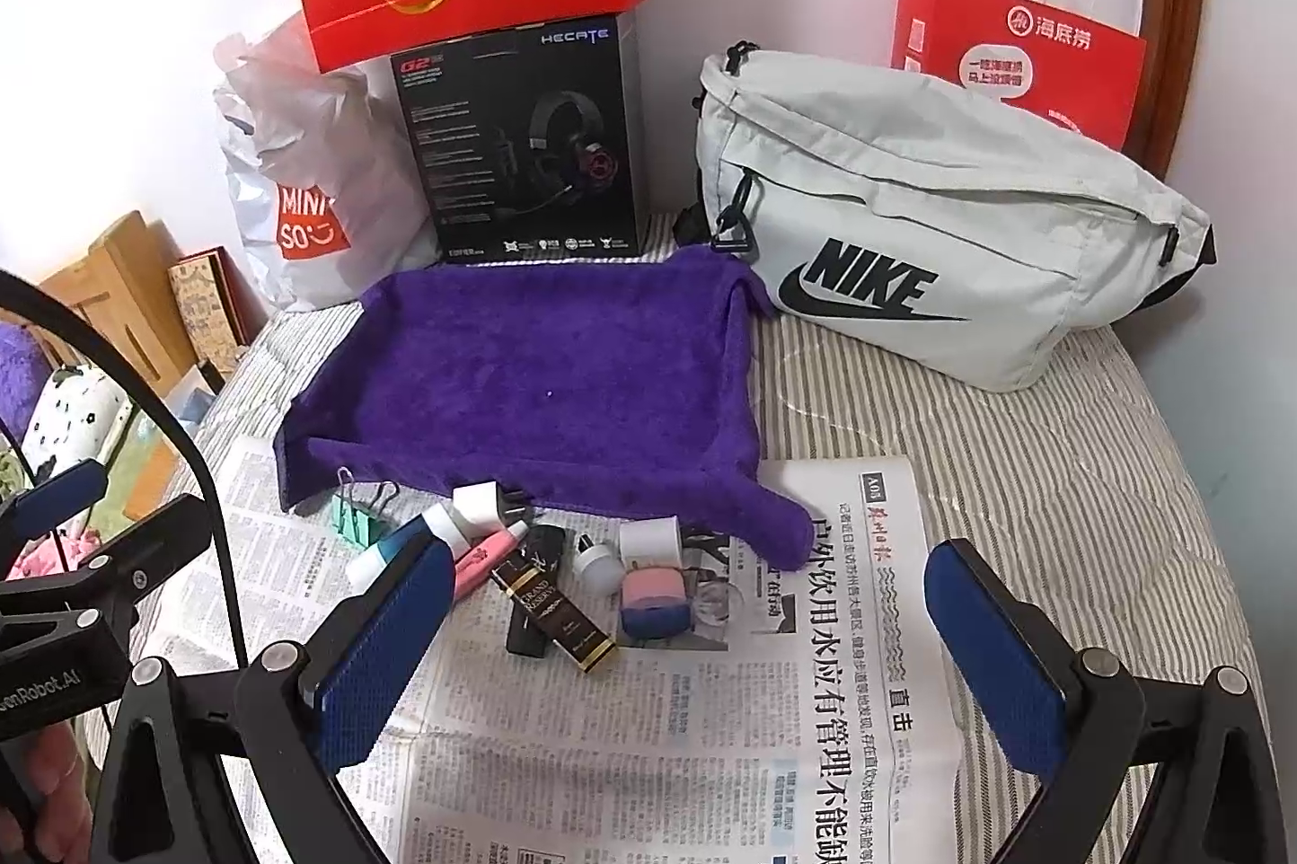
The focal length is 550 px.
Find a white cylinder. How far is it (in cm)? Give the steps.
Position in the image: (650, 539)
Edges: (616, 543), (680, 543)
Apparent size = 680 - 616 = 64 px
Real size ~ 3.4 cm
Depth = focal length * real size / apparent size = 550 * 3.4 / 64 = 29.2 cm
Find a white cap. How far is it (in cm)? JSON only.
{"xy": [596, 566], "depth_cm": 28.1}
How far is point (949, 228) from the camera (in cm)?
33.2
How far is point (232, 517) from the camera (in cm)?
31.6
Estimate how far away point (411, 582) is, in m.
0.087
